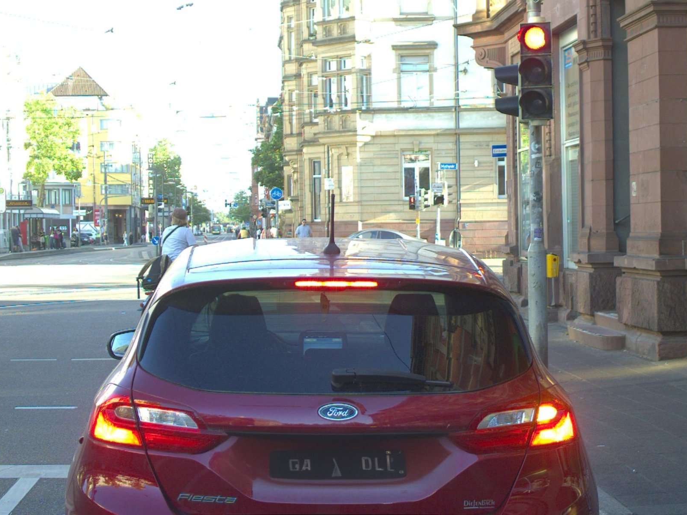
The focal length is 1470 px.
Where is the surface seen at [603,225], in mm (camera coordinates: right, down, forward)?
(3112, -385, 17618)

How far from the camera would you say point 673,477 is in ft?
27.7

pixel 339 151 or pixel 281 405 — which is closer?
pixel 281 405

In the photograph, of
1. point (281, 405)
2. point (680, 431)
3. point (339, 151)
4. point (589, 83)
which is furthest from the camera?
point (339, 151)

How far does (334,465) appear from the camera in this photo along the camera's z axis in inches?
167

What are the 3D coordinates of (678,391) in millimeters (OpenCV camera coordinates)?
(2888, 1150, 12726)

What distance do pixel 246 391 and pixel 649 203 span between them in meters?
11.8

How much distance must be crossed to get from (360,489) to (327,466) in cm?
13

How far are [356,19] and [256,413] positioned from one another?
194 ft

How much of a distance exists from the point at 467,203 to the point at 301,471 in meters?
58.7

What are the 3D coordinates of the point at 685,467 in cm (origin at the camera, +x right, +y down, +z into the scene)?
(203, 124, 877)

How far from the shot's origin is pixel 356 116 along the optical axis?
62.8 m

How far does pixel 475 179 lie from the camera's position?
205 ft

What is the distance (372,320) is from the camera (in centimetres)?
437

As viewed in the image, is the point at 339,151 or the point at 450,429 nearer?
the point at 450,429

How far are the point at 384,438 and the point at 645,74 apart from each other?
1185 cm

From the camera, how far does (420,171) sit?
68.5 metres

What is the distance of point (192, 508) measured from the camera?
4.21 metres

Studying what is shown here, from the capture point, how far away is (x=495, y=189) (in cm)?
6244

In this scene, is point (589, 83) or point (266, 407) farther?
point (589, 83)

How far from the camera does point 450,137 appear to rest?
2467 inches

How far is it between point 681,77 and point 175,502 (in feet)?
37.0

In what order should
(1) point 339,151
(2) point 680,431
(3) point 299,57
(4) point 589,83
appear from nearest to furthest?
1. (2) point 680,431
2. (4) point 589,83
3. (1) point 339,151
4. (3) point 299,57
